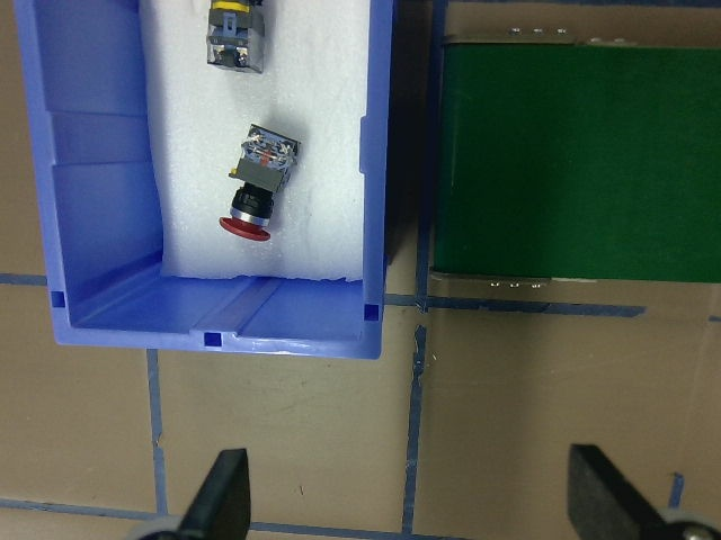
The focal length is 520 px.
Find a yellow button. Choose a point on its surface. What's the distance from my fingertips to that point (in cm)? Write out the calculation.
Where the fingertips would meet: pixel (404, 459), depth ≈ 16.0 cm
Yellow button: pixel (231, 34), depth ≈ 34.0 cm
Ahead = object depth − fingertip depth = 34.0 − 16.0 = 18.0 cm
Right of the fingertips ≈ -9.8 cm
Down from the fingertips ≈ -21.2 cm
Total distance = √(ahead² + right² + down²) = √(18.0² + (-9.8)² + (-21.2)²) = 29.5 cm
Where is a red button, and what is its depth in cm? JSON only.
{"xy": [257, 186], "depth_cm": 36.6}
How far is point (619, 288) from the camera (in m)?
0.426
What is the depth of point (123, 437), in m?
0.494
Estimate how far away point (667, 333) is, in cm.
43.4
